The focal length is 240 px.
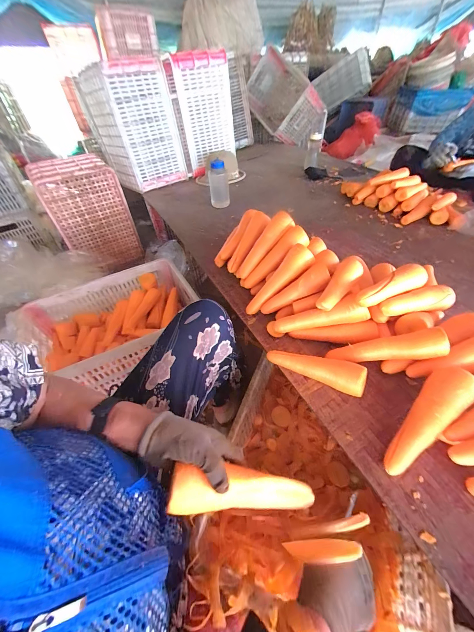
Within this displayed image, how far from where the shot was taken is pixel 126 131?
108.7 cm

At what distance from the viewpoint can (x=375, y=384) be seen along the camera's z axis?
0.461m

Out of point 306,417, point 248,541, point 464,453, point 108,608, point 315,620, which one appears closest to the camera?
point 108,608

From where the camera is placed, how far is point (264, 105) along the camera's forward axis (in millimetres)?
1874

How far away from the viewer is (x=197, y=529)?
394mm

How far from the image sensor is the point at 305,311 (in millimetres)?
532

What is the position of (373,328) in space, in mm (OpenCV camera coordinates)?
(283, 26, 498)

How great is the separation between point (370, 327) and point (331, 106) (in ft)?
8.452

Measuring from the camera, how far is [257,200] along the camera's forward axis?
3.474ft

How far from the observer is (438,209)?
839mm

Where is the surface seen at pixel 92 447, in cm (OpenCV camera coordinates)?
(-17.0, 15.4, 28.1)

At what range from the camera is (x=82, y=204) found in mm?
1108

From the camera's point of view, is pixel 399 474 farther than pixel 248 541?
No

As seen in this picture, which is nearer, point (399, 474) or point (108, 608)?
point (108, 608)

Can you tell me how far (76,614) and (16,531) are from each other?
8.0cm

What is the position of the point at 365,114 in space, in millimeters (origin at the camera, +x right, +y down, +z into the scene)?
(1000, -1563, 1861)

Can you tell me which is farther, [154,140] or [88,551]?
[154,140]

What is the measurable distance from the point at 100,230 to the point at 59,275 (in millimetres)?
292

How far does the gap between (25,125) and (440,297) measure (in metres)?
2.428

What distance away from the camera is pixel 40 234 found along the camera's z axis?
52.46 inches

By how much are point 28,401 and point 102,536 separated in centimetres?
17.9

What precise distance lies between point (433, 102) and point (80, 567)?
9.894 ft

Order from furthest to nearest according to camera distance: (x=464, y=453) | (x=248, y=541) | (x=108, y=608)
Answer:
(x=248, y=541), (x=464, y=453), (x=108, y=608)
